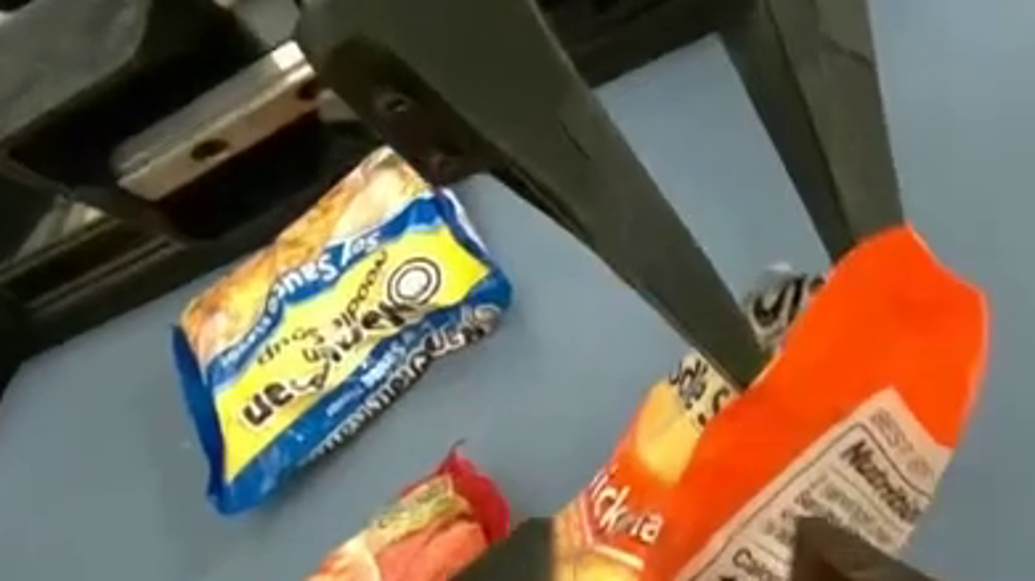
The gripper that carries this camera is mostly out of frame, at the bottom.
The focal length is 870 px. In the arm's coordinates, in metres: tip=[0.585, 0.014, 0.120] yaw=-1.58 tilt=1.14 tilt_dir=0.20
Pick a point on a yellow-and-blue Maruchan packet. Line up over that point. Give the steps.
Yellow-and-blue Maruchan packet: at (317, 330)
Going straight down, the gripper lands at: (696, 564)
Offset right in the image ≈ -0.161 m
Offset up in the image ≈ 0.177 m
Image right, in the arm's axes = (cos(yaw), sin(yaw)) = (cos(-1.58), sin(-1.58)) = (-0.009, -1.000)
Image up, in the arm's axes = (-sin(yaw), cos(yaw)) = (1.000, -0.009)
Move = offset right × image right + offset up × image up = -0.161 × (-0.009, -1.000) + 0.177 × (1.000, -0.009) = (0.178, 0.159) m
New position = tip + move = (0.585, 0.014) + (0.178, 0.159) = (0.763, 0.173) m
Length of the move = √(0.178² + 0.159²) = 0.239 m
Lined up before the move (within 0.02 m)? 0.239 ≥ 0.02, so no
